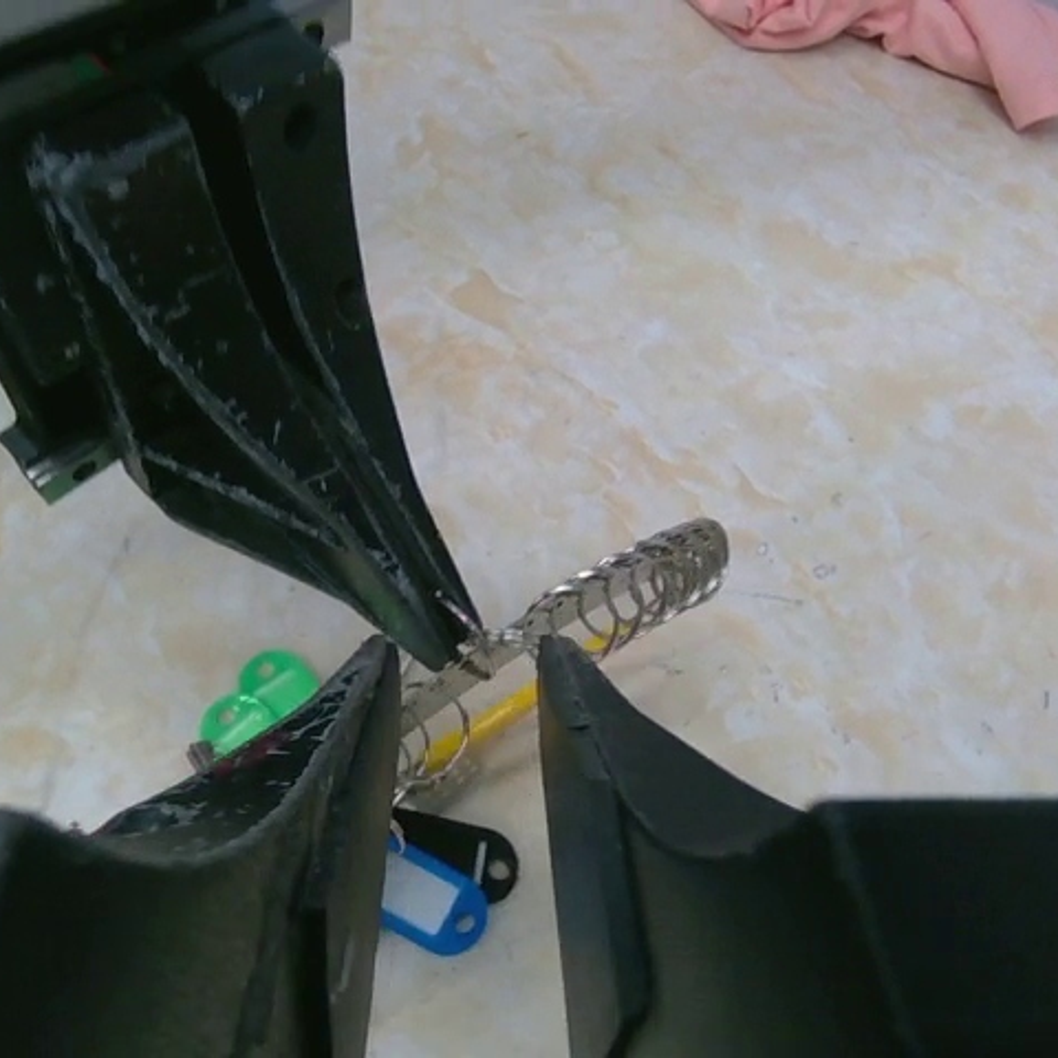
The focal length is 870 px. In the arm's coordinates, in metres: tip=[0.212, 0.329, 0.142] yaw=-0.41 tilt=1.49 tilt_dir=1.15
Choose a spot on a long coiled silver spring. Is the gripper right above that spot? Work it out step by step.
Long coiled silver spring: pixel (668, 571)
Where the gripper would land: (414, 851)
Gap right in the image: about 0.053 m
Gap up in the image: about 0.045 m
Image right, in the arm's axes = (cos(yaw), sin(yaw)) = (cos(-0.41), sin(-0.41)) = (0.917, -0.399)
Image up, in the arm's axes = (-sin(yaw), cos(yaw)) = (0.399, 0.917)
Move = gap right * image right + gap up * image up = 0.053 * (0.917, -0.399) + 0.045 * (0.399, 0.917) = (0.067, 0.020) m
Target = tip + move = (0.212, 0.329) + (0.067, 0.020) = (0.279, 0.349) m
Distance to move = sqrt(0.067^2 + 0.020^2) = 0.070 m
Lined up (within 0.02 m)? 0.070 >= 0.02, so no
